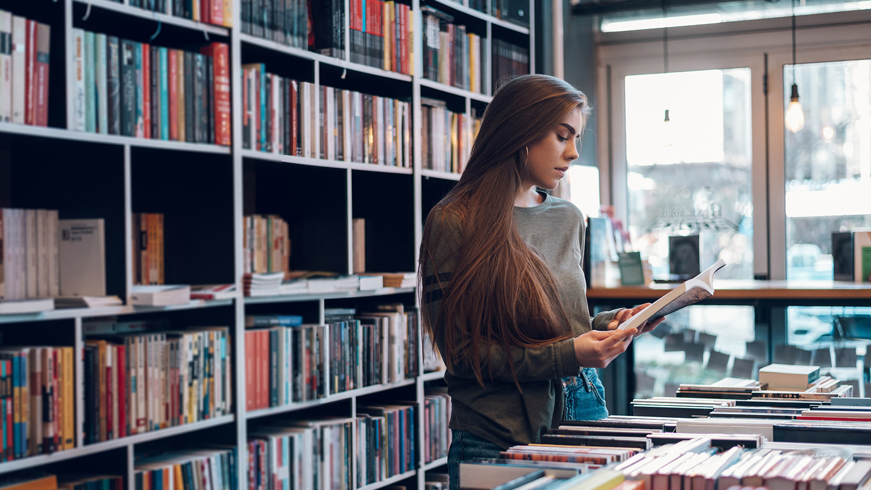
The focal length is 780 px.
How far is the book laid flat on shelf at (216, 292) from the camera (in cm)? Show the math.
Edge pixels: (190, 293), (236, 290)
Real span ≈ 12.8 cm
Apparent span = √((236 - 190)² + (293 - 290)²) = 46 px
Depth = focal length · real span / apparent span = 780 · 12.8 / 46 = 217.0 cm
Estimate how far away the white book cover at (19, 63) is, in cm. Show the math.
Edge pixels: (19, 16), (17, 123)
Real span ≈ 23.6 cm
Apparent span = √((19 - 17)² + (123 - 16)²) = 107 px
Depth = focal length · real span / apparent span = 780 · 23.6 / 107 = 172.0 cm
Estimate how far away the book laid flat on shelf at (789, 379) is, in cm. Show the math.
Edge pixels: (758, 373), (818, 377)
Real span ≈ 16.4 cm
Apparent span = √((818 - 758)² + (377 - 373)²) = 60 px
Depth = focal length · real span / apparent span = 780 · 16.4 / 60 = 213.2 cm
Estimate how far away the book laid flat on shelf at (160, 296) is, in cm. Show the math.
Edge pixels: (130, 295), (190, 295)
Real span ≈ 14.9 cm
Apparent span = 190 - 130 = 60 px
Depth = focal length · real span / apparent span = 780 · 14.9 / 60 = 193.7 cm
